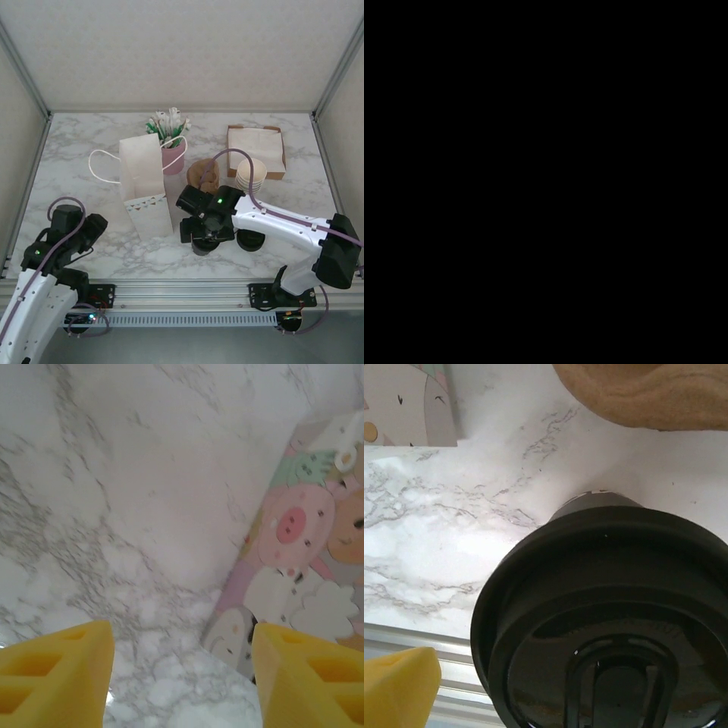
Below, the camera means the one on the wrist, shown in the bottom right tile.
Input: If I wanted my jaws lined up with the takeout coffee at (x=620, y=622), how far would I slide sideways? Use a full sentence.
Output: The left/right displacement of the takeout coffee at (x=620, y=622) relative to the tool tip is 0.9 centimetres to the right.
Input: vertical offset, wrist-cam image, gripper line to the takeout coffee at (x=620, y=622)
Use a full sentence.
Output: In the tool frame, the up-or-down offset from the tool line to the takeout coffee at (x=620, y=622) is 2.6 centimetres up.
